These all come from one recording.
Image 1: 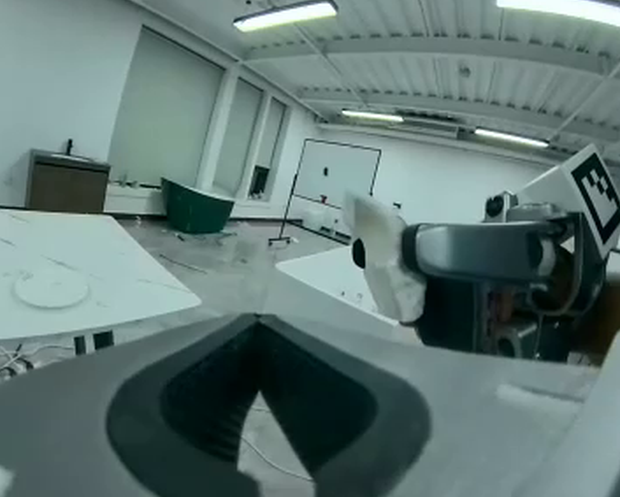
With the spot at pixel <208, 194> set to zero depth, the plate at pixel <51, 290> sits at -9.5 feet.
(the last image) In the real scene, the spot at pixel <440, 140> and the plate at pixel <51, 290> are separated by 17.6 feet, point to point.
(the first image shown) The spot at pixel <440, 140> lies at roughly 14.5 feet from the camera.
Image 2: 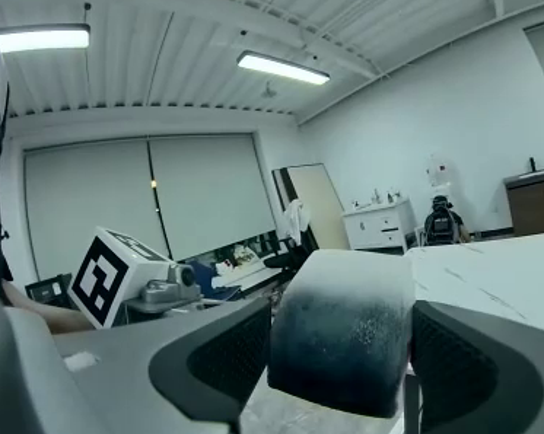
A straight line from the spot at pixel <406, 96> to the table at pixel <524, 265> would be 10.4 feet long.
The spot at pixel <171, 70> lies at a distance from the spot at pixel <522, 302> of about 10.9 feet.
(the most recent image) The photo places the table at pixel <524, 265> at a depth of 1.2 feet.
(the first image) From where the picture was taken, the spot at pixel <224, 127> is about 12.2 feet away.
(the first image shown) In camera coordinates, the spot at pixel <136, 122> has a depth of 8.6 feet.
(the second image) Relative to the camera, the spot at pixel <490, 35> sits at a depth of 4.2 feet.
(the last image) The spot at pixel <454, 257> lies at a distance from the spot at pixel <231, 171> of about 12.0 feet.
